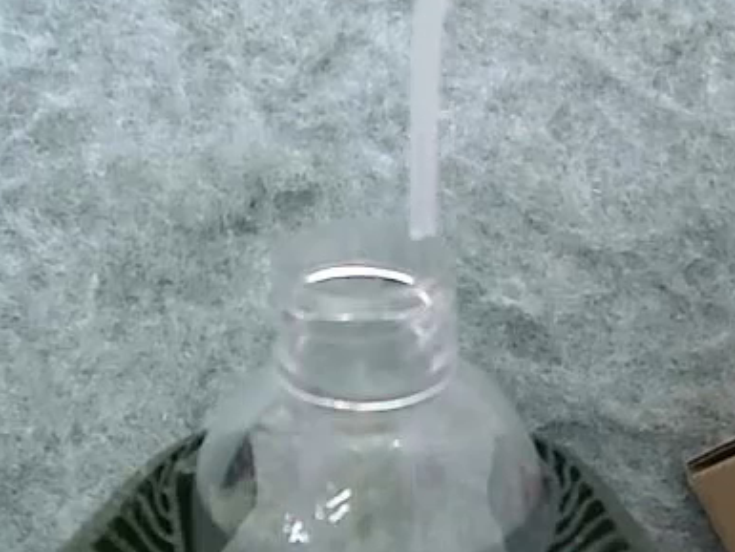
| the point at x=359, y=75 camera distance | 0.221 m |
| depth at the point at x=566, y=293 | 0.204 m |
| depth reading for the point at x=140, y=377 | 0.181 m |
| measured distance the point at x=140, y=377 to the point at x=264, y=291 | 0.032 m |
